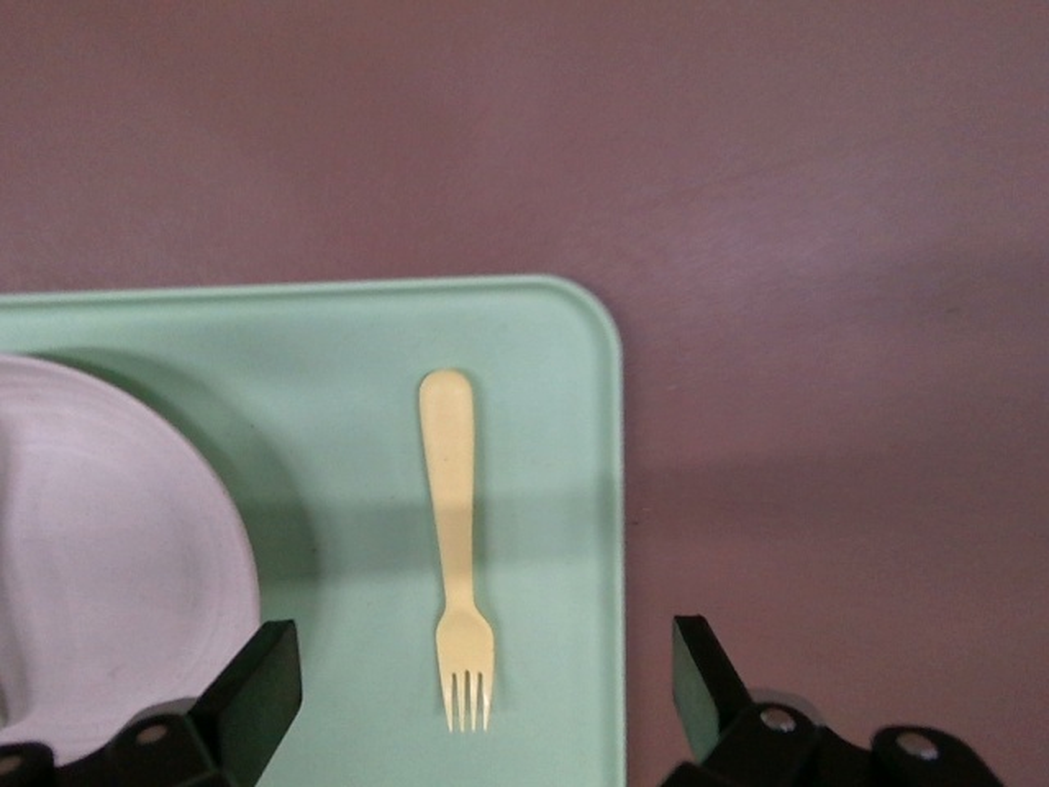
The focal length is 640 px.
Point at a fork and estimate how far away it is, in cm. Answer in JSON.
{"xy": [446, 394], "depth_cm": 26.0}
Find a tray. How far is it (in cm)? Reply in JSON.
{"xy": [289, 384], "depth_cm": 26.1}
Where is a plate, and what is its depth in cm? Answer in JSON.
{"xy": [128, 586], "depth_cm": 26.9}
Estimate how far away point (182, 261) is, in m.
0.254
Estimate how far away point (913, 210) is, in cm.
25.8
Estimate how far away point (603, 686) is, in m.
0.282
